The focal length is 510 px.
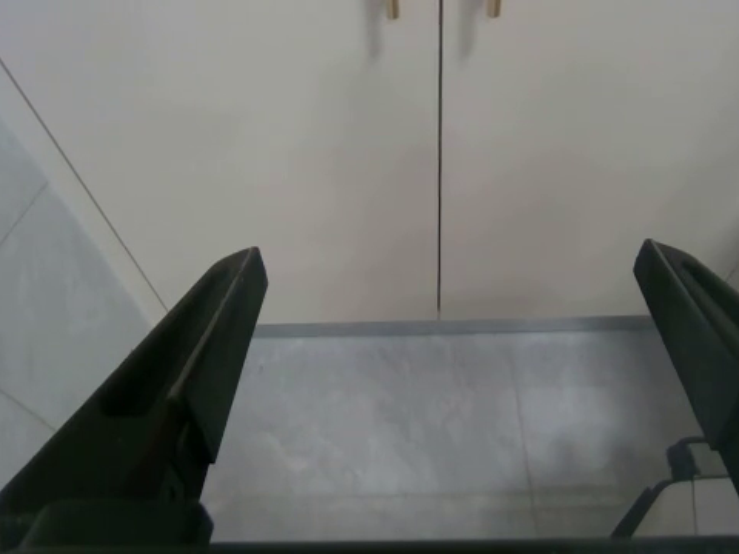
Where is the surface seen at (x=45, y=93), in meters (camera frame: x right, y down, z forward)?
(-0.288, -0.165, 0.477)

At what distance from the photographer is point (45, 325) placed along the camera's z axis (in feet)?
1.830

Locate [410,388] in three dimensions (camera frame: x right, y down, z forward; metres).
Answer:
(0.063, 0.169, 0.762)

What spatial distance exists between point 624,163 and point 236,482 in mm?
625

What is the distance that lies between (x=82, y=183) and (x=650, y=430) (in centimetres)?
78.6

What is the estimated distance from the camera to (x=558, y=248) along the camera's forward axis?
0.612m

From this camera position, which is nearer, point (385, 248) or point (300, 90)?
point (300, 90)

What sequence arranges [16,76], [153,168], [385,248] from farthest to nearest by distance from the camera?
[385,248] → [153,168] → [16,76]

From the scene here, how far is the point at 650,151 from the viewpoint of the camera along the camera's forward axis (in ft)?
1.645

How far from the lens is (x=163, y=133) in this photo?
504 mm

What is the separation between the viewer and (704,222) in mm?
571

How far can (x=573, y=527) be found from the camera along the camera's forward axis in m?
0.624

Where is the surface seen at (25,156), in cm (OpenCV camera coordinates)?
(-33.4, -11.8, 52.2)

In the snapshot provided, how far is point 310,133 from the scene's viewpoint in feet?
1.641

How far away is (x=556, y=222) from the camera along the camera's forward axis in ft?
1.900

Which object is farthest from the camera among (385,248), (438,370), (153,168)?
(438,370)

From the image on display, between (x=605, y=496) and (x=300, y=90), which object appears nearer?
(x=300, y=90)

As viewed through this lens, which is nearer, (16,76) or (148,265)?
(16,76)

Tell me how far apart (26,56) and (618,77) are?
1.694ft

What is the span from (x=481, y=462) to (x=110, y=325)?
20.30 inches

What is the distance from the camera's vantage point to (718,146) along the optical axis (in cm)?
49.3

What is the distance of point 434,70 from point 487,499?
0.530 metres

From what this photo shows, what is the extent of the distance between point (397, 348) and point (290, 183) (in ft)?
1.192
